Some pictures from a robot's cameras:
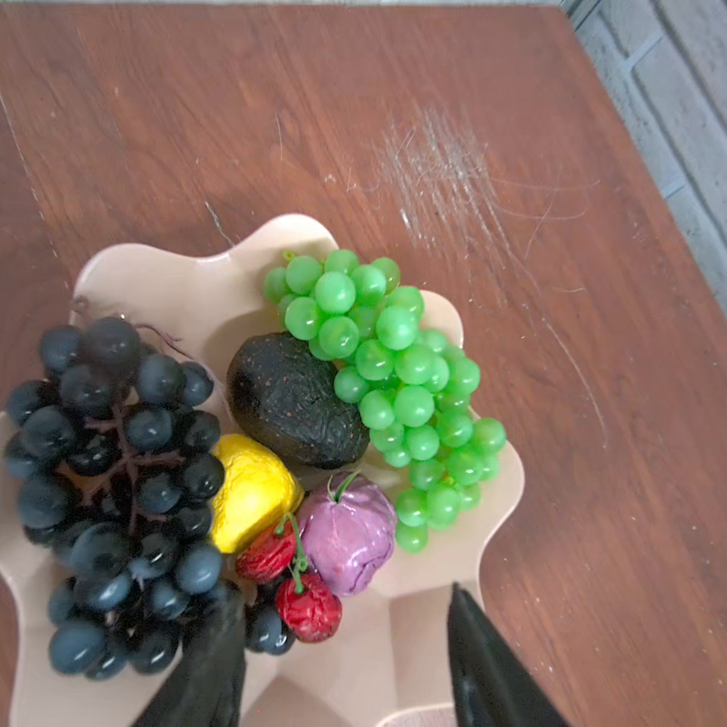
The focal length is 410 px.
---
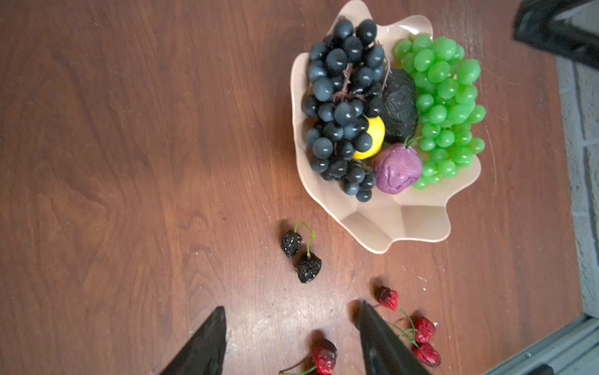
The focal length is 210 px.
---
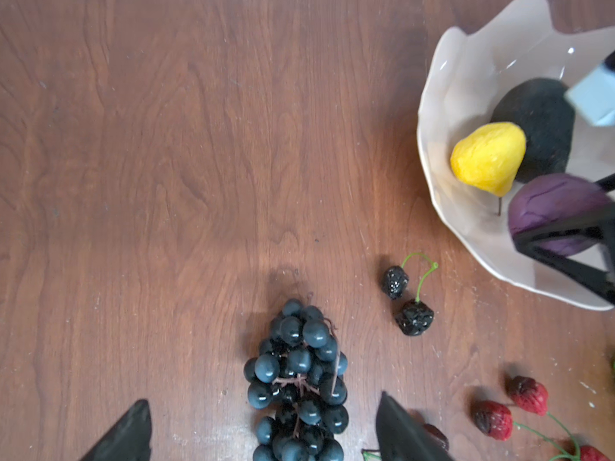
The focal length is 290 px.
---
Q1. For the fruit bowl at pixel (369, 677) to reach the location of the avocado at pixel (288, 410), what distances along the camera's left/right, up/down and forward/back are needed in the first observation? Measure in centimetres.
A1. Left 4.0 cm, up 12.2 cm, forward 0.3 cm.

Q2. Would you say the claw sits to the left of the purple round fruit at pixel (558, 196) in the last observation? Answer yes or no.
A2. Yes.

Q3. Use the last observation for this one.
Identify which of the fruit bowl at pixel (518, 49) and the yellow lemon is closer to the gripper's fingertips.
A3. The yellow lemon.

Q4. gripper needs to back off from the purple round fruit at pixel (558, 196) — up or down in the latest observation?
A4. Down.

